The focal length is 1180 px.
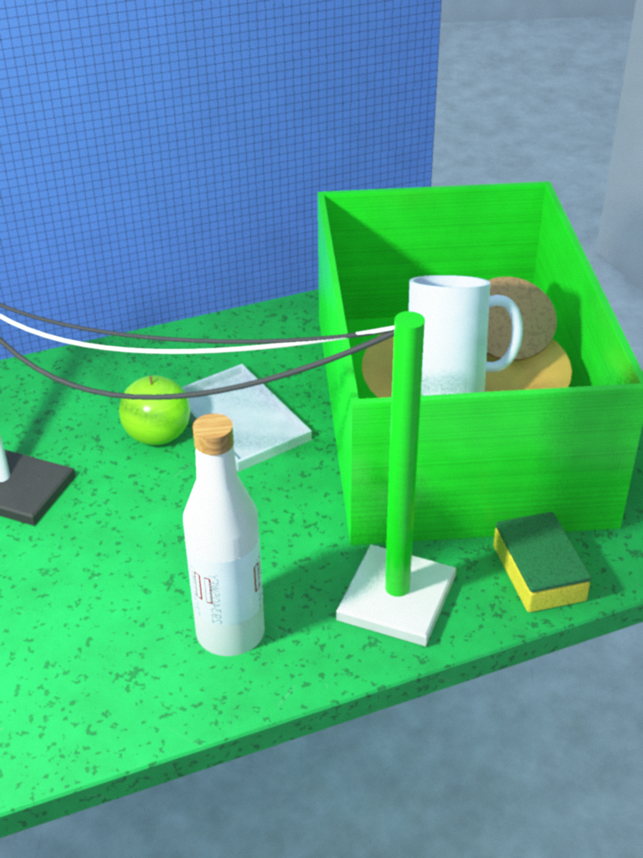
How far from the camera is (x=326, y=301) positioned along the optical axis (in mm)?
1252

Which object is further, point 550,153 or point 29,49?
point 550,153

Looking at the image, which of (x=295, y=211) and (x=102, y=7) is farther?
(x=295, y=211)

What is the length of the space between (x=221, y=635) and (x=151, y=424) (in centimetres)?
27.7

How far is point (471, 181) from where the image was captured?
9.700 ft

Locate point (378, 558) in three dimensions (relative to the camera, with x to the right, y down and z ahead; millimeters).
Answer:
(52, 119, 1083)

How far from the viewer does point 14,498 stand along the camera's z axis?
3.774 feet

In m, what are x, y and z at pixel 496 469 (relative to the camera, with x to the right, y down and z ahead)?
(0.159, 0.037, 1.071)

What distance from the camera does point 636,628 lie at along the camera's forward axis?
5.984ft

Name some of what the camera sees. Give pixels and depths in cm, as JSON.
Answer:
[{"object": "mug", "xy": [459, 332], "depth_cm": 108.4}, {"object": "tray", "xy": [249, 416], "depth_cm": 126.4}]

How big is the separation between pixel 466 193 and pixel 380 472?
0.41m

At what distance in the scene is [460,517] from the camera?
1.11 m

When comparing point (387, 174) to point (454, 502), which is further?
point (387, 174)

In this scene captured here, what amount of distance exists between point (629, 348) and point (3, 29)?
788 millimetres

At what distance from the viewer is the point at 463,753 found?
1.65 meters

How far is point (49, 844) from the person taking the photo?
1548 millimetres

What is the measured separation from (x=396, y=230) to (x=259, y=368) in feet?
0.72

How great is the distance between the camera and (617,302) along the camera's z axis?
8.298 feet
